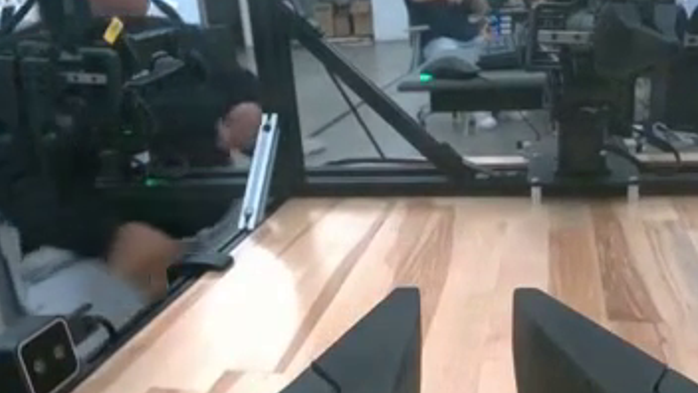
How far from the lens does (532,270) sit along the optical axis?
0.558m

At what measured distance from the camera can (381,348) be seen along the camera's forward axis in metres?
0.080

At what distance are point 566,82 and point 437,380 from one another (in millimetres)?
407

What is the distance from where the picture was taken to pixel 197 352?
19.25 inches

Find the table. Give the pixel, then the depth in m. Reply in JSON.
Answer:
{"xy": [266, 296], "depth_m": 0.568}

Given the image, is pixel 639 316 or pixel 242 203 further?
pixel 242 203

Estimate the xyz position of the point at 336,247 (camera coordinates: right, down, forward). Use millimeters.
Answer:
(-11, 51, 657)

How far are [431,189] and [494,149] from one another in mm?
256

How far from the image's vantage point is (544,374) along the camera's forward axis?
0.085m

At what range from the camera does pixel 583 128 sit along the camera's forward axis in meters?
0.713

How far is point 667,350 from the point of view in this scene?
0.419m

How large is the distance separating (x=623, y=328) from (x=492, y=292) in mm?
112

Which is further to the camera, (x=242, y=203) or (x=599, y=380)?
(x=242, y=203)

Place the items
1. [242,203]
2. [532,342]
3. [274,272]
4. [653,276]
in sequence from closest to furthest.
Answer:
[532,342], [653,276], [274,272], [242,203]

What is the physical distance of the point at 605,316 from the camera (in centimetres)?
47.0

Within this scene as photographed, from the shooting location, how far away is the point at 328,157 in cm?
91.6

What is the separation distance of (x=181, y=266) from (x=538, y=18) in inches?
15.90

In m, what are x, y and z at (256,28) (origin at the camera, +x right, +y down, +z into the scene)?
(-0.107, -0.198, 0.779)
